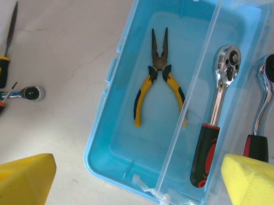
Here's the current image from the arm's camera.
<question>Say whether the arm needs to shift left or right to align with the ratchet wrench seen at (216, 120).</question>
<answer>Right</answer>
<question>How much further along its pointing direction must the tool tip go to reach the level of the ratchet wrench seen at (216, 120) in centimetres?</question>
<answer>Approx. 7.6 cm</answer>
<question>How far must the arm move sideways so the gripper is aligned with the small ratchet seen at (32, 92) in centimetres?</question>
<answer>Left 18.7 cm</answer>
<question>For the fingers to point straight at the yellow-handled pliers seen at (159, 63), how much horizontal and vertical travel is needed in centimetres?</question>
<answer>Right 3.3 cm and up 0.9 cm</answer>
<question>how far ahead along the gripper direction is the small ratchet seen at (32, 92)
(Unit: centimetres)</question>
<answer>Approx. 20.2 cm</answer>
